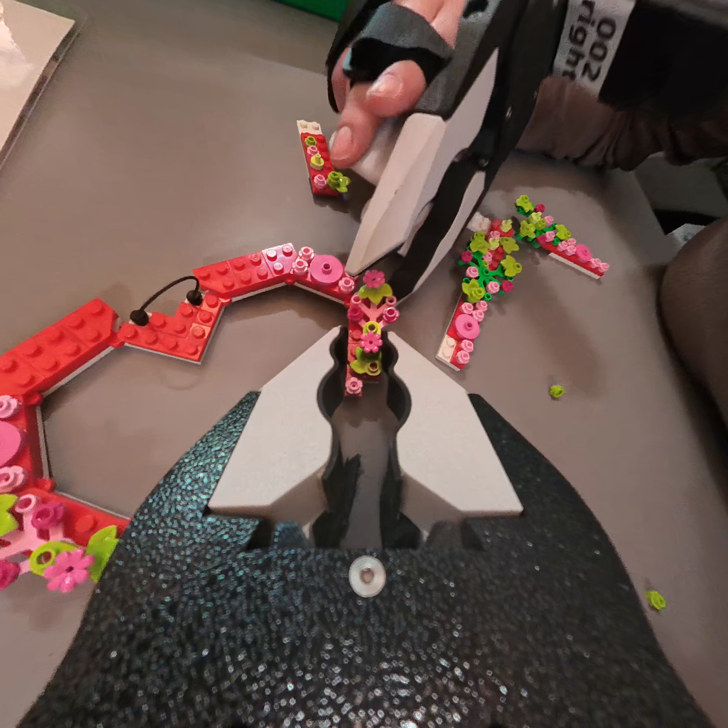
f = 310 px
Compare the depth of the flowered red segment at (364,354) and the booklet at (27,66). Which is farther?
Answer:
booklet
